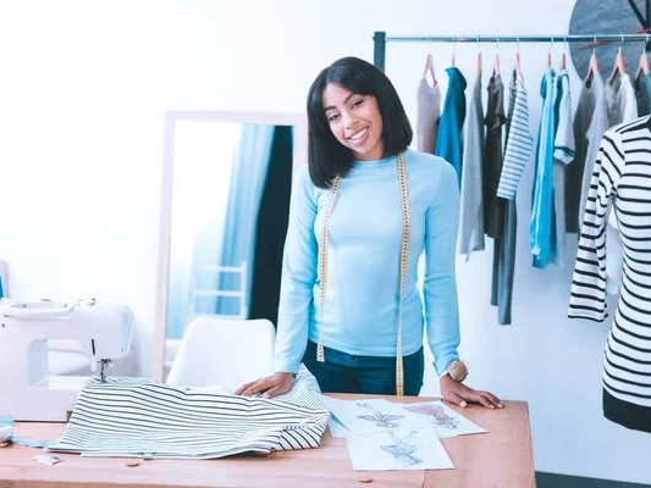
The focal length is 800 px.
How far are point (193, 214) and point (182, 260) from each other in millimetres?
224

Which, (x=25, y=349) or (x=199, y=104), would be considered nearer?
(x=25, y=349)

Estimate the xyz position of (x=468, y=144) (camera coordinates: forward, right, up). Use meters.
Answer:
(2.96, 0.53, 0.37)

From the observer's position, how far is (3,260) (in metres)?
4.05

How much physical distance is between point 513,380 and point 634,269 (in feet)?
5.42

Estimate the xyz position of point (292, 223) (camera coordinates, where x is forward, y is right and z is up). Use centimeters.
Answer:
(206, -8, 5)

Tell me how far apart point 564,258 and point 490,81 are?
0.77 meters

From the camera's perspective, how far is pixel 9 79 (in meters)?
3.98

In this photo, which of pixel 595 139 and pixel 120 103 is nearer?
pixel 595 139

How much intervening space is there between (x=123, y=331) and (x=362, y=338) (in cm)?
58

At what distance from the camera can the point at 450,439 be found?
161cm

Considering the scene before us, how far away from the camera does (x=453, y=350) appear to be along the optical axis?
195 cm

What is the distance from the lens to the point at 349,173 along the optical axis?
6.56 feet

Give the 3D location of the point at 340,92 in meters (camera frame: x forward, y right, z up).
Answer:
(1.93, 0.04, 0.37)

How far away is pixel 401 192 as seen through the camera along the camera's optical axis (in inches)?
76.8

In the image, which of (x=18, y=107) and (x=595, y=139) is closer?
(x=595, y=139)

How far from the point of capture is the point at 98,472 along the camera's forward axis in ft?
4.71

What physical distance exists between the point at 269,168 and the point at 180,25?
0.81m

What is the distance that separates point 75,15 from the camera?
12.7 feet

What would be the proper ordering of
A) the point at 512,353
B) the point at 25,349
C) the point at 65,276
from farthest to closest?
the point at 65,276, the point at 512,353, the point at 25,349

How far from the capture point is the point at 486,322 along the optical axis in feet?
11.2

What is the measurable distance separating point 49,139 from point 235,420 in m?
2.72

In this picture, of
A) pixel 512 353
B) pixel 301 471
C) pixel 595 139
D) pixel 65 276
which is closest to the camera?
pixel 301 471
